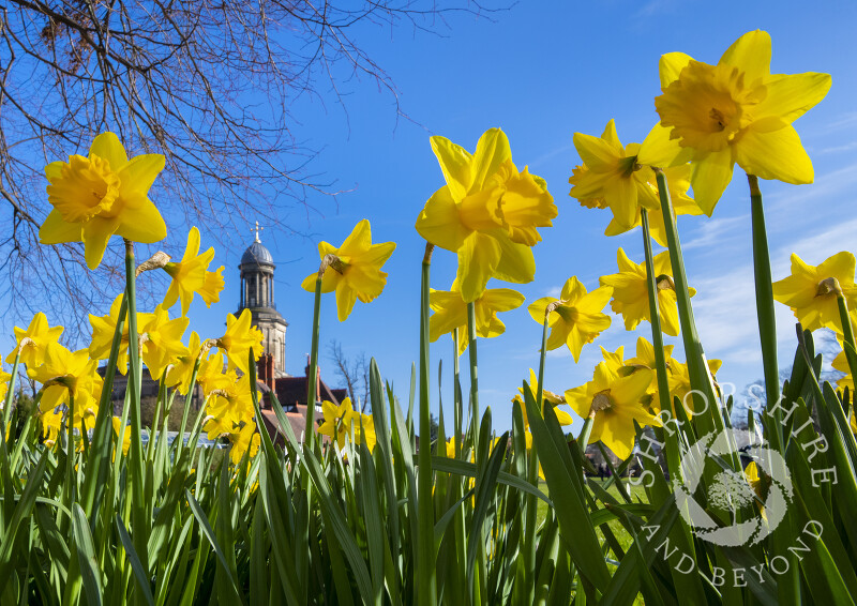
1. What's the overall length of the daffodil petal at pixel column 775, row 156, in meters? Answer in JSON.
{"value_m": 0.042}
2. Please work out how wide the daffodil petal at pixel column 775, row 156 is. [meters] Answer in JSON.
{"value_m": 0.028}
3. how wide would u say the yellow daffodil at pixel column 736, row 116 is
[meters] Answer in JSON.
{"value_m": 0.094}
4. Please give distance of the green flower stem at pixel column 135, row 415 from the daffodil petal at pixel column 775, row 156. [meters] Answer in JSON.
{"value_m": 0.444}
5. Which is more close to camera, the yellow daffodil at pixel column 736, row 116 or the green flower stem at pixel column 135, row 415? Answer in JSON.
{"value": "yellow daffodil"}
